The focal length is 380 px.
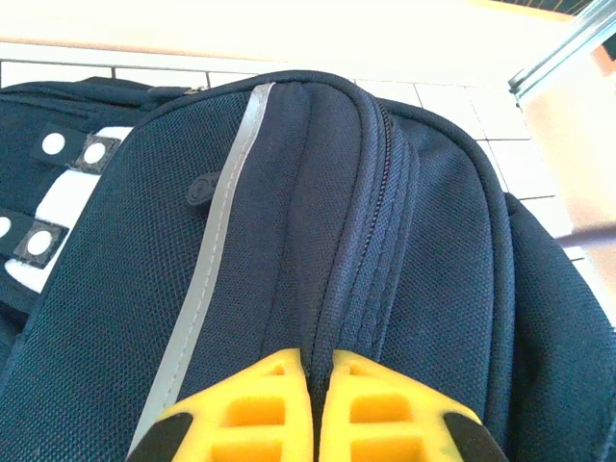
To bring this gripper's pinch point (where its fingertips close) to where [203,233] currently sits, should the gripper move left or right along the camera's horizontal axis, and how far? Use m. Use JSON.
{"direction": "left", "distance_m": 0.039}

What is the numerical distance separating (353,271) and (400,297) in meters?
0.03

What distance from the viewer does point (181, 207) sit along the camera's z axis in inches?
5.73

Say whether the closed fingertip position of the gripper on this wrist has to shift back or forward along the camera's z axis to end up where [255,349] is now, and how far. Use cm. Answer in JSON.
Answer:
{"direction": "forward", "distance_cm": 2.2}

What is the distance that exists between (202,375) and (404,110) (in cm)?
12.2

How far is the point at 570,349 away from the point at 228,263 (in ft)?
0.35

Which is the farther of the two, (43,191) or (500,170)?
(500,170)

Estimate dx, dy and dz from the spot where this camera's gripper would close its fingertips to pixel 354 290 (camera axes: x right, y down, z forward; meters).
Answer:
(0.011, -0.020, 0.001)

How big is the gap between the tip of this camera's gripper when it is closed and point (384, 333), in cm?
2.4

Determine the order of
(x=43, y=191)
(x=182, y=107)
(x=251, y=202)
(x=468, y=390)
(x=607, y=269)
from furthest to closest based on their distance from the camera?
(x=607, y=269), (x=43, y=191), (x=182, y=107), (x=251, y=202), (x=468, y=390)

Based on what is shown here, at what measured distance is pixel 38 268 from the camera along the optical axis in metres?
0.26

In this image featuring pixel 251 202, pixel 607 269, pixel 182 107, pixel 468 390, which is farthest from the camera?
pixel 607 269

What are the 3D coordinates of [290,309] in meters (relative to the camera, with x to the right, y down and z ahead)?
(-0.005, 0.023, 0.114)

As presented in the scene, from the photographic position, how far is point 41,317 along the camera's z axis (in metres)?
0.14

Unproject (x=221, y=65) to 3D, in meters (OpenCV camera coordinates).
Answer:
(-0.101, -0.201, 0.454)

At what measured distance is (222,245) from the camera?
0.431 ft

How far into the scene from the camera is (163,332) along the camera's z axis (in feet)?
0.42

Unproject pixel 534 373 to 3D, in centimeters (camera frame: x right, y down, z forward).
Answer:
(6.7, 4.1, 11.1)

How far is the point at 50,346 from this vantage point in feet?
0.43

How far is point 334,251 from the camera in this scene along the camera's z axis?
97mm

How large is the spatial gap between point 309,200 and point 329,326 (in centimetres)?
4.0

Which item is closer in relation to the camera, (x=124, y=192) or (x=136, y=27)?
(x=124, y=192)

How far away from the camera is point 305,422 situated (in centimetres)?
6.1

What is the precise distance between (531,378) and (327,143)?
92mm

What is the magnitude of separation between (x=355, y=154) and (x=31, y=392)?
0.432 ft

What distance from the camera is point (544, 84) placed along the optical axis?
0.65 meters

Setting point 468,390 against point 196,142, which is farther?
point 196,142
